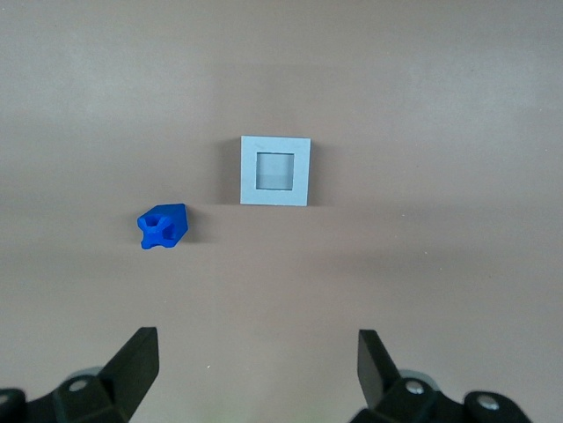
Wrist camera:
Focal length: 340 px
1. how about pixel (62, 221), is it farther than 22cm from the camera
yes
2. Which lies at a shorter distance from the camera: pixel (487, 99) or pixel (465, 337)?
pixel (487, 99)
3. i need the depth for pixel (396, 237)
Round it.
about 56cm
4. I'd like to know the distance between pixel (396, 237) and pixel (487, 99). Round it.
about 26cm
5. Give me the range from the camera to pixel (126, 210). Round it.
about 53cm
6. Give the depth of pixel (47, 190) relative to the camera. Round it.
about 51cm
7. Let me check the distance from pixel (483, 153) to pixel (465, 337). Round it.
about 33cm
